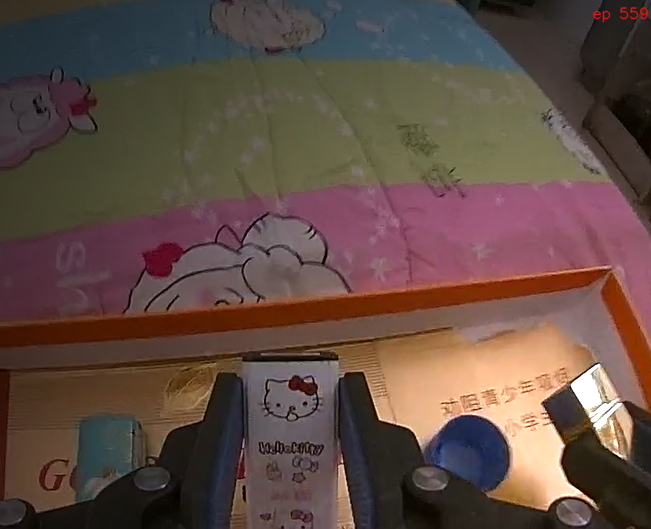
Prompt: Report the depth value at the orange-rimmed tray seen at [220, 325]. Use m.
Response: 0.157 m

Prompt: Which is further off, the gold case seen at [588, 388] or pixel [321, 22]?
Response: pixel [321, 22]

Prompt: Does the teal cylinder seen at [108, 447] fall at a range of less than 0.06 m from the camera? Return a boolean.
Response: false

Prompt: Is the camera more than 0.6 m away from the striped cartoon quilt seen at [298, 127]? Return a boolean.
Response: false

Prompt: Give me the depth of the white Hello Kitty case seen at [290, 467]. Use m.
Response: 0.115 m

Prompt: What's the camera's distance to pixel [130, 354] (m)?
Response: 0.159 m

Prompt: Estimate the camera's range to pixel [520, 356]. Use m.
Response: 0.193 m

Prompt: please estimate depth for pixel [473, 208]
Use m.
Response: 0.246 m

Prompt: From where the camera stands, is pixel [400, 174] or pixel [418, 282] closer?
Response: pixel [418, 282]

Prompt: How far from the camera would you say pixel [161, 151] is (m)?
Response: 0.236 m

